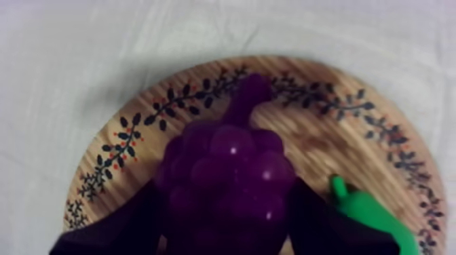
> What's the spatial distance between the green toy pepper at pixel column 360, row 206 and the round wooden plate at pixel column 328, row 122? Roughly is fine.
6 centimetres
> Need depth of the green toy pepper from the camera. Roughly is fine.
15 centimetres
